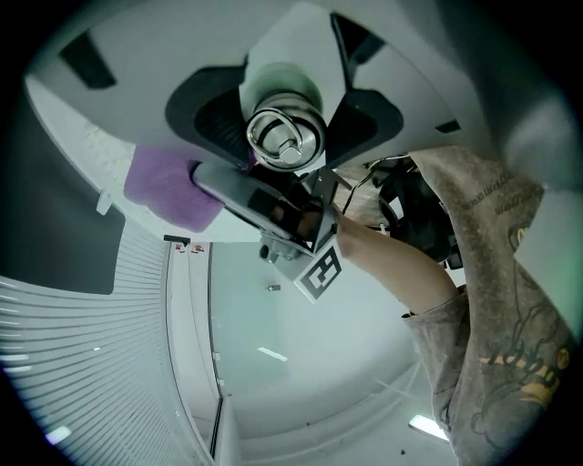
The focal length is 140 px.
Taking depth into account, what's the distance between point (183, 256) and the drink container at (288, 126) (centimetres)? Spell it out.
Two hundred nine centimetres.
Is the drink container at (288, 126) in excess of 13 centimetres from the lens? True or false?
False.
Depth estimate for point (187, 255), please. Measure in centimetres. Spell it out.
One hundred sixty-three centimetres.
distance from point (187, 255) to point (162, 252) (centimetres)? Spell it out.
One hundred thirty-two centimetres.
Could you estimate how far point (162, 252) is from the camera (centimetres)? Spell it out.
Fifty-five centimetres.
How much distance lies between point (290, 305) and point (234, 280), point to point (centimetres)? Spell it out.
Eighty centimetres.
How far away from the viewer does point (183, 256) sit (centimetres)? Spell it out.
One hundred fifty-nine centimetres.
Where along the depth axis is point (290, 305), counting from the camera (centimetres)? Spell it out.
One hundred seventy-four centimetres.
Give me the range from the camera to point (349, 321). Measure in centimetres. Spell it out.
One hundred ninety-one centimetres.
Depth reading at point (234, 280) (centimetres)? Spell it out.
One hundred fifty-eight centimetres.
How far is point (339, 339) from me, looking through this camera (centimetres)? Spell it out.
One hundred seventy-six centimetres.
